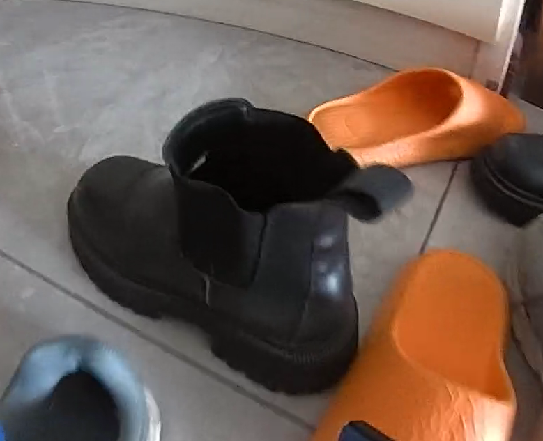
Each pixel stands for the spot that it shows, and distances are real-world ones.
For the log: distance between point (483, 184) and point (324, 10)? About 28 centimeters.
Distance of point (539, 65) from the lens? 54 centimeters.
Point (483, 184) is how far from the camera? Roughly 43 centimeters.
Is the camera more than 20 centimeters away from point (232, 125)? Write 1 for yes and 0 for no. 1
